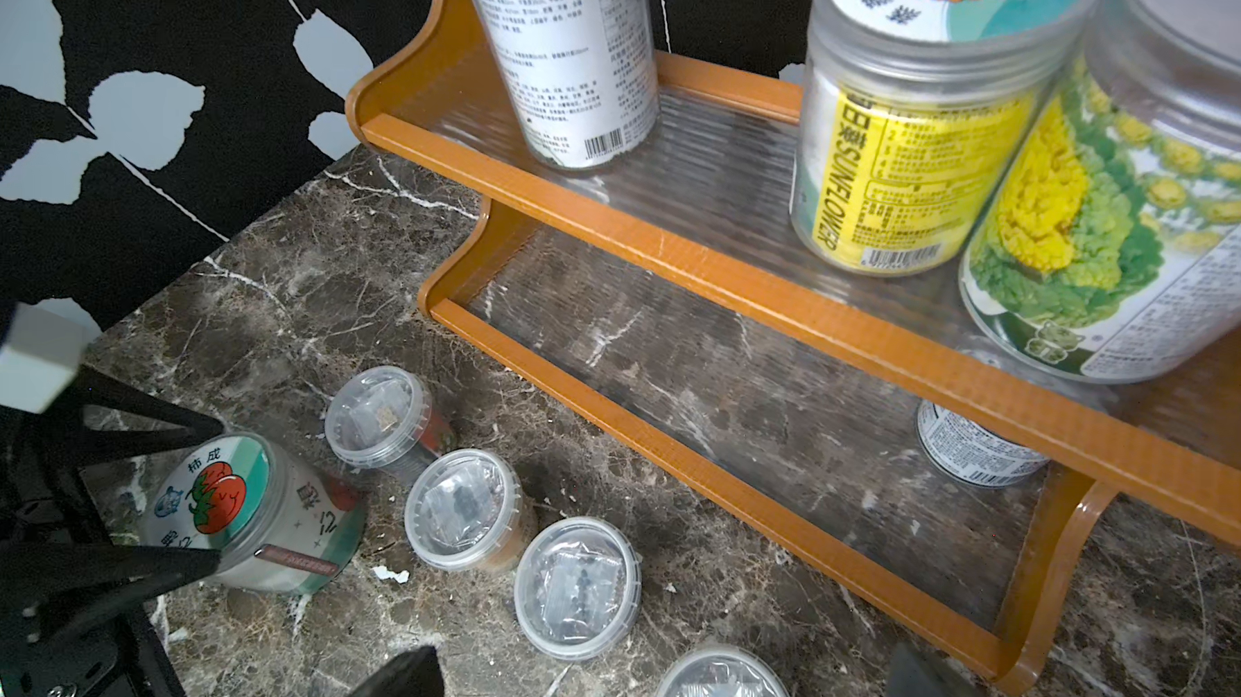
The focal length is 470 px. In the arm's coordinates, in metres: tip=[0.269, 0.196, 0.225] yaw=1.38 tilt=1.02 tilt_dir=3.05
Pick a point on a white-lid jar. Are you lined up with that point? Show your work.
White-lid jar: at (930, 70)
Going straight down, the gripper lands at: (705, 691)
Error right in the picture ≈ 0.083 m
Error up in the picture ≈ 0.144 m
Picture right, in the arm's axes = (cos(yaw), sin(yaw)) = (cos(1.38), sin(1.38)) = (0.190, 0.982)
Picture up, in the arm's axes = (-sin(yaw), cos(yaw)) = (-0.982, 0.190)
Move = error right × picture right + error up × picture up = 0.083 × (0.190, 0.982) + 0.144 × (-0.982, 0.190) = (-0.126, 0.109) m
Goal = tip + move = (0.269, 0.196) + (-0.126, 0.109) = (0.143, 0.305) m
Length of the move = √((-0.126)² + 0.109²) = 0.167 m
Lined up (within 0.02 m)? 0.167 ≥ 0.02, so no
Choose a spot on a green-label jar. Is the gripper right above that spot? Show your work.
Green-label jar: at (1156, 220)
Going straight down, the gripper lands at: (705, 691)
Error right in the picture ≈ 0.132 m
Error up in the picture ≈ 0.097 m
Picture right, in the arm's axes = (cos(yaw), sin(yaw)) = (cos(1.38), sin(1.38)) = (0.190, 0.982)
Picture up, in the arm's axes = (-sin(yaw), cos(yaw)) = (-0.982, 0.190)
Move = error right × picture right + error up × picture up = 0.132 × (0.190, 0.982) + 0.097 × (-0.982, 0.190) = (-0.070, 0.148) m
Goal = tip + move = (0.269, 0.196) + (-0.070, 0.148) = (0.199, 0.344) m
Length of the move = √((-0.070)² + 0.148²) = 0.164 m
Lined up (within 0.02 m)? 0.164 ≥ 0.02, so no
